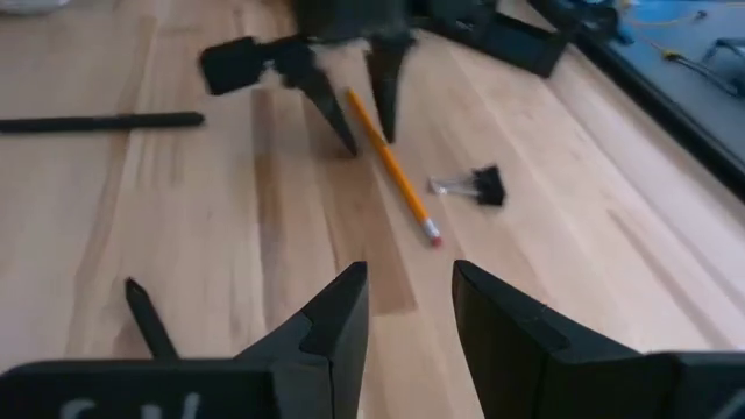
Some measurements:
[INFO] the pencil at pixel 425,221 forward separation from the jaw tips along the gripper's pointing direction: 14.7 centimetres.
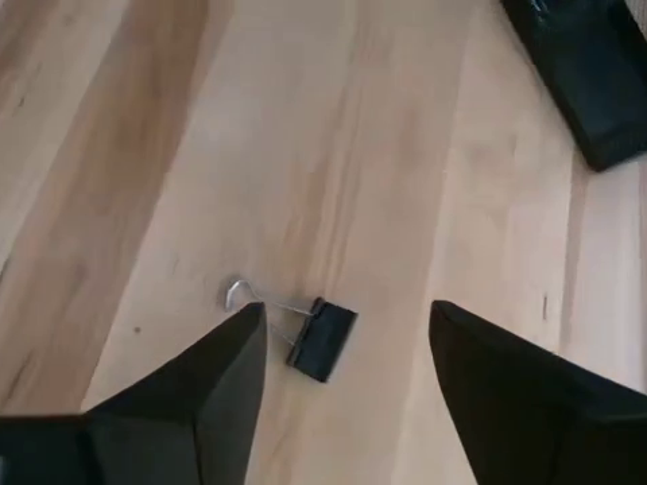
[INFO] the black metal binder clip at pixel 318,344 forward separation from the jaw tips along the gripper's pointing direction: 6.1 centimetres.
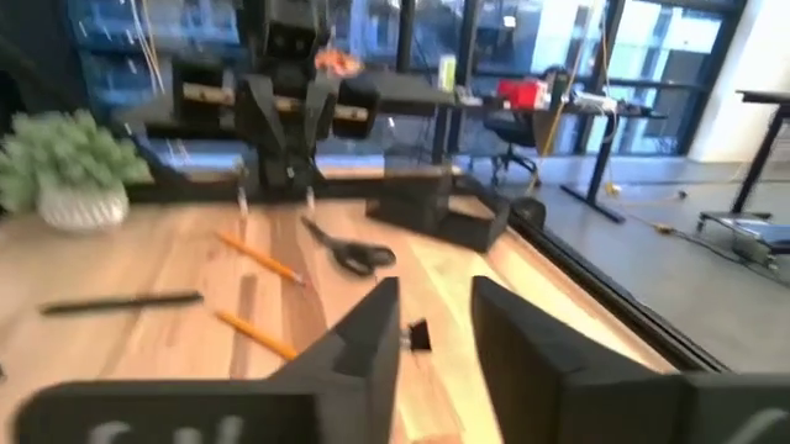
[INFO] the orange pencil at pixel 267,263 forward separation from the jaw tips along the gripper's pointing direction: 34.1 centimetres.
